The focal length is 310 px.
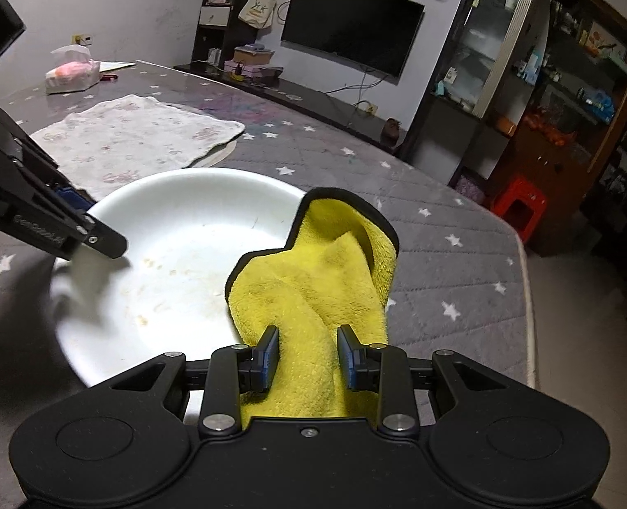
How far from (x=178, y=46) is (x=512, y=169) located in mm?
2766

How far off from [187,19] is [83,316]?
2.757m

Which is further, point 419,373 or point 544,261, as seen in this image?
point 544,261

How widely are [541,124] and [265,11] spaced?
2263 millimetres

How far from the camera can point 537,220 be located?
1.537 meters

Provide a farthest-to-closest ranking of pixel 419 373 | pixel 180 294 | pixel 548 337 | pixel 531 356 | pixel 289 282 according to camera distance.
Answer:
1. pixel 548 337
2. pixel 531 356
3. pixel 180 294
4. pixel 289 282
5. pixel 419 373

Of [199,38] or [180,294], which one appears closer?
[180,294]

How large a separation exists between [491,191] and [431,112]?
665 millimetres

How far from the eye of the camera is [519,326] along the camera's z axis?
28.5cm

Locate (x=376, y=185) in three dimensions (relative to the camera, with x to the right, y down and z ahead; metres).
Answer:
(0.088, -0.096, 0.415)

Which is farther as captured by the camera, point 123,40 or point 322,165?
point 123,40

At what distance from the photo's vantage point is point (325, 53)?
2.015m

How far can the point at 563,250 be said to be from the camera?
2325 millimetres

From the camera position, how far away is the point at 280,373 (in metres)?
0.113

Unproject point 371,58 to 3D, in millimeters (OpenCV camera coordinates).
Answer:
(423, -1416, 1871)

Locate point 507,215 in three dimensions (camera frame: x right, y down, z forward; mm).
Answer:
(1260, -257, 1693)

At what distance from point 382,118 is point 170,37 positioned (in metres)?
1.855

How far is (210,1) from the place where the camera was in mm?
1813

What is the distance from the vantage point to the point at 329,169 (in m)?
0.410

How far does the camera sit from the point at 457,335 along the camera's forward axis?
0.823ft

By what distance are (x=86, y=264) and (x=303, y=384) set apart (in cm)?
17.1

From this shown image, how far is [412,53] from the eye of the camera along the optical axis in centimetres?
173.0

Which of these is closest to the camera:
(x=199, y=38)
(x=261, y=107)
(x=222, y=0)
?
(x=261, y=107)
